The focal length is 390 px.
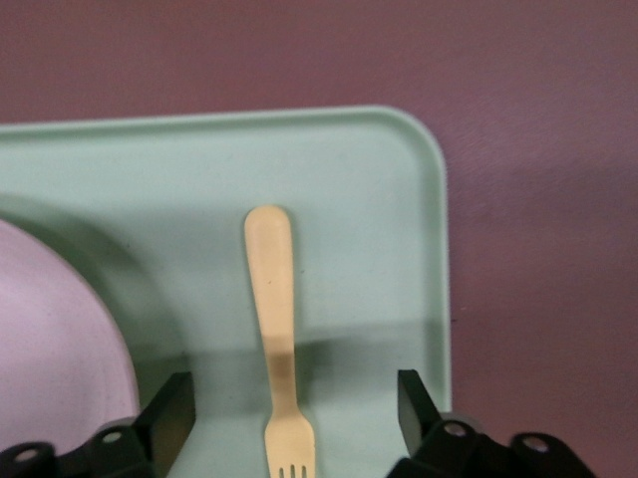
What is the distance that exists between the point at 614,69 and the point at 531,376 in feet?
0.541

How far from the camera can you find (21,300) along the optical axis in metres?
0.187

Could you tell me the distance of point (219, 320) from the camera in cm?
19.3

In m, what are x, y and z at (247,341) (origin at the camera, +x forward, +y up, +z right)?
(0.195, -0.051, -0.037)

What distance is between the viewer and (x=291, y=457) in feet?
0.642

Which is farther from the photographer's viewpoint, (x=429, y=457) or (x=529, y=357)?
(x=529, y=357)

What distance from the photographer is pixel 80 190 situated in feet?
0.603

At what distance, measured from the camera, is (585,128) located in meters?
0.195

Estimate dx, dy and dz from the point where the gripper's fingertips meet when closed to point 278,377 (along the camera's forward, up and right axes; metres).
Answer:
(0.026, -0.008, -0.010)

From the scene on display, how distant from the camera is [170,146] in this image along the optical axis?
7.25 inches

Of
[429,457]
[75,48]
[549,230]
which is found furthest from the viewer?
[549,230]

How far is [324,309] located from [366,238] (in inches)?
1.64

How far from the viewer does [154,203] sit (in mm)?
186

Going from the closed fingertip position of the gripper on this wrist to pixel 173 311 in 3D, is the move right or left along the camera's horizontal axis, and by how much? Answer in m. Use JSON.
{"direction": "left", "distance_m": 0.063}

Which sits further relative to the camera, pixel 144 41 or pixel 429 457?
pixel 144 41

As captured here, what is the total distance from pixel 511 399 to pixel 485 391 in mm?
16

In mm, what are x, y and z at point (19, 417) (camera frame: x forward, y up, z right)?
(193, -89, -152)

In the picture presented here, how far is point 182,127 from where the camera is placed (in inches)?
7.16

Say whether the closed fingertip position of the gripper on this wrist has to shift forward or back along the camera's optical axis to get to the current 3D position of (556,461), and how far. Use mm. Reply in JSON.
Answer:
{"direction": "back", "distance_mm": 72}

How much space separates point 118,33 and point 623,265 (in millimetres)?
281

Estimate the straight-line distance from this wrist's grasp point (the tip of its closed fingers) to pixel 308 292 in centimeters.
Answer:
4.6

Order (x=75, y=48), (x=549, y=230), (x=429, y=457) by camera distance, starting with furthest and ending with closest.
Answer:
1. (x=549, y=230)
2. (x=75, y=48)
3. (x=429, y=457)

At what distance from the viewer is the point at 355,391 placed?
0.201 m

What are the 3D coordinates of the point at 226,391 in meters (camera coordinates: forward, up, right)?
(0.198, -0.078, -0.049)

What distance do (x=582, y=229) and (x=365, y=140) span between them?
12.4cm

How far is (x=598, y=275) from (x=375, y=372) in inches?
5.12

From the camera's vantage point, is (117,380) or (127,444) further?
(117,380)
